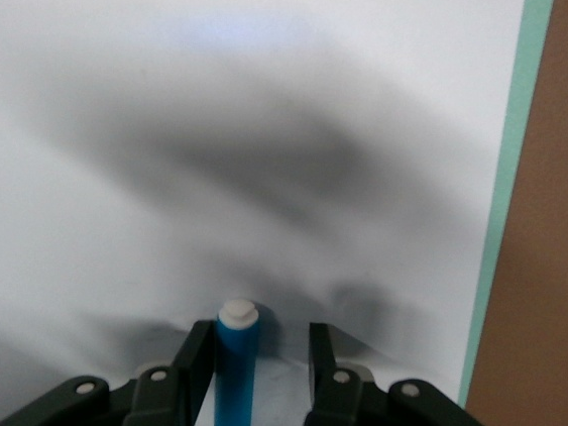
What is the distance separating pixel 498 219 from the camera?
0.469ft

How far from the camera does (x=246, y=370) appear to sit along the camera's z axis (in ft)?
0.495

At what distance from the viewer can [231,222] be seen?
0.476 ft

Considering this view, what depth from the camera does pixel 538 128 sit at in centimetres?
13.4

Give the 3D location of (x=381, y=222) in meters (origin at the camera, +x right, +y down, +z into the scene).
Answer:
(0.036, 0.004, 0.144)

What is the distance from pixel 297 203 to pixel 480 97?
0.239 feet

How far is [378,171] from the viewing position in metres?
0.138

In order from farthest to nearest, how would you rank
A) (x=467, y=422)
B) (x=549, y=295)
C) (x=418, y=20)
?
(x=549, y=295), (x=418, y=20), (x=467, y=422)

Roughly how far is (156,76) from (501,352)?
172 mm

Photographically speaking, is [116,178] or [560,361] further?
[560,361]

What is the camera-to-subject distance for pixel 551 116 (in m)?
0.133

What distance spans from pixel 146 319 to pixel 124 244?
0.033 meters

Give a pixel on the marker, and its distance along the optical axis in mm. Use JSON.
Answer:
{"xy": [238, 363], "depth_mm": 149}

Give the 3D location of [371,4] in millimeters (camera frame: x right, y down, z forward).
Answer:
(28, -67, 123)

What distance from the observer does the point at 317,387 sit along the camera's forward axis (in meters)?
0.128

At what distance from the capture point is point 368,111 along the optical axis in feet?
0.435

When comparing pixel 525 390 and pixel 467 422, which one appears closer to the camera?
pixel 467 422

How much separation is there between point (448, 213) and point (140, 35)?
0.405 ft
